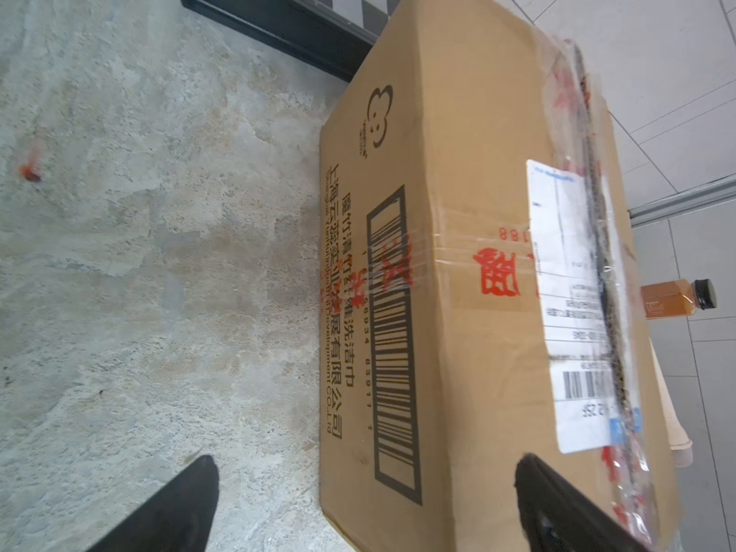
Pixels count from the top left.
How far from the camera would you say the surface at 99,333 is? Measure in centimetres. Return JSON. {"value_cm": 15.4}
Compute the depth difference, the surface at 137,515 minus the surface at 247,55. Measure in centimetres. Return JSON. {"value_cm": -16.9}
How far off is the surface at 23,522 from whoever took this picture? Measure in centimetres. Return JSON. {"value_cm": 12.5}
